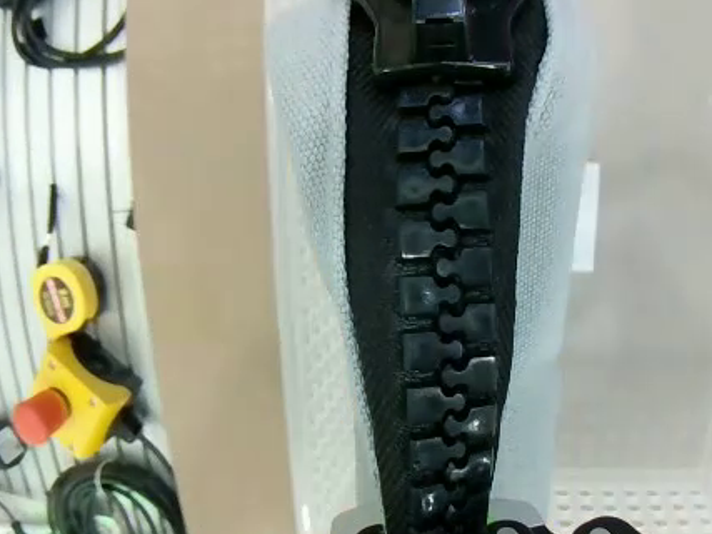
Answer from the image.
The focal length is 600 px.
Checking: how far is the spot at pixel <647, 142> from the spot at pixel <527, 229>? Answer in cm. Leave out the unit.
18.7
Need to know how much deeper the spot at pixel <647, 142> is than the spot at pixel <529, 247>. Answer in cm. Leave out the unit.
14.7
Range to the spot at pixel <527, 229>? Answer in cm. Leave out the unit.
9.9
Tell me how far it is between the spot at pixel <80, 54> and the spot at pixel <537, 529>. Answer in cm. Leave out the unit.
48.4
Does the spot at pixel <80, 54> fall at a range of less than 30 centimetres from the camera? True or false?
False.
14 centimetres — is the spot at pixel <170, 444> closer than that to the camera? True or false?
False.
What's the depth of the spot at pixel <537, 529> in this frame? Answer in cm. Leave out the unit.
10.3
